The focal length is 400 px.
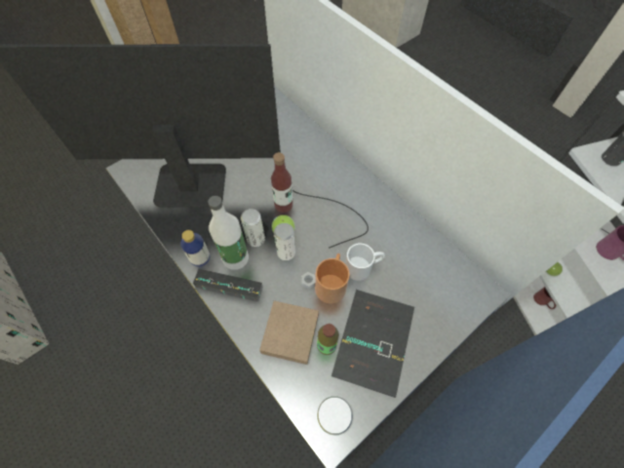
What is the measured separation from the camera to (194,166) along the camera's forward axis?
1342 millimetres

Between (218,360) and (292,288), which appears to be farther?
(218,360)

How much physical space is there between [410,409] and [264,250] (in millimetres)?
1058

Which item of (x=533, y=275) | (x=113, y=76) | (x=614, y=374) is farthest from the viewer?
(x=614, y=374)

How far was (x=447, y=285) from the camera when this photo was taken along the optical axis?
1.152m

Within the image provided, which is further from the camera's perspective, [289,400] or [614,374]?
[614,374]

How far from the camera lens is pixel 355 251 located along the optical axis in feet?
3.780

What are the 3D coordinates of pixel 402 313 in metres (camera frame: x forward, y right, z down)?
(1.100, 0.246, 0.217)

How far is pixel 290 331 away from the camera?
1.042m

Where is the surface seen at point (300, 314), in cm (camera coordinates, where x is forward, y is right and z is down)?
(106.3, -3.0, 21.2)

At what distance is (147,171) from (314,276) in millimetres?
677

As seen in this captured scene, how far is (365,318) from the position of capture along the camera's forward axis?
3.584ft

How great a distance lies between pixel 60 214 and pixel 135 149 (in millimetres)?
1378

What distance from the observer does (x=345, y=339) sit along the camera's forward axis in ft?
3.491

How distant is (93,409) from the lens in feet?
5.694

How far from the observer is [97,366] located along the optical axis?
1.822 metres

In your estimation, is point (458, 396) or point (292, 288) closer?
point (292, 288)

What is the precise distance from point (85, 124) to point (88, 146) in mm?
94

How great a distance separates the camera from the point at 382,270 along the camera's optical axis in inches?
46.17

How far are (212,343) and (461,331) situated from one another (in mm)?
1198

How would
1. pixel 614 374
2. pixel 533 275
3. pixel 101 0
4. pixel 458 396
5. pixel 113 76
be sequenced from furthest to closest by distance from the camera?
pixel 101 0
pixel 614 374
pixel 458 396
pixel 533 275
pixel 113 76

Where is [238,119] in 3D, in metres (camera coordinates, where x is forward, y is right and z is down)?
(1.057, -0.193, -0.301)

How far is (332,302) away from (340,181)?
0.420 m
